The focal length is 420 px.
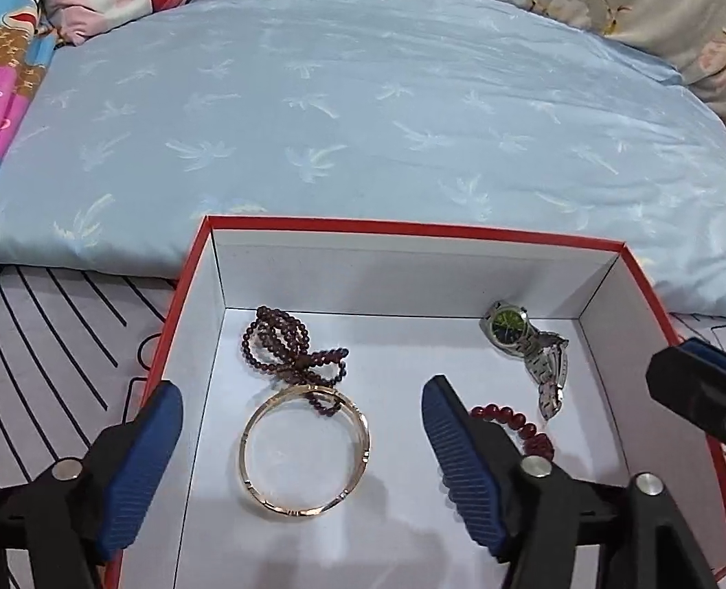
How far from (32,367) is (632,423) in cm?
32.5

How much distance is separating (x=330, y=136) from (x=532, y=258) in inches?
6.67

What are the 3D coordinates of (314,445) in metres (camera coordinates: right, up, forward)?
(-0.020, -0.068, 0.179)

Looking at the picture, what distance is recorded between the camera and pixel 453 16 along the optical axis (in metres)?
0.644

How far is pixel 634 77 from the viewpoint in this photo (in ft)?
2.250

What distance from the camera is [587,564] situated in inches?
5.79

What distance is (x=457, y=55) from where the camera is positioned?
1.621 feet

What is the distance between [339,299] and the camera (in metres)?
0.221

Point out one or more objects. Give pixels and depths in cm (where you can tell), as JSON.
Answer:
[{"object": "dark purple bead string", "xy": [292, 353]}, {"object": "gold bangle", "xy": [305, 452]}, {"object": "steel watch", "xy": [531, 349], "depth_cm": 22.3}, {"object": "light blue pillow", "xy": [367, 121], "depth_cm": 31.5}, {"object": "red bead bracelet", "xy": [516, 425]}]

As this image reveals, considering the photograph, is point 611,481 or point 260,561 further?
point 611,481

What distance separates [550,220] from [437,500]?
189mm

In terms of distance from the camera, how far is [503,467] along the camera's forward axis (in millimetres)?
81

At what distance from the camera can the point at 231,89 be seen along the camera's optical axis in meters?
0.333

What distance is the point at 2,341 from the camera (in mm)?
179

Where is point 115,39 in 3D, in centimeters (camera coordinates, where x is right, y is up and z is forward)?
(-34.8, 37.3, 45.1)

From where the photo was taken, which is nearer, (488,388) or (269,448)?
(269,448)

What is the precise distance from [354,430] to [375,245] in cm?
8.6

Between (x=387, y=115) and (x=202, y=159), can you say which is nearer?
(x=202, y=159)
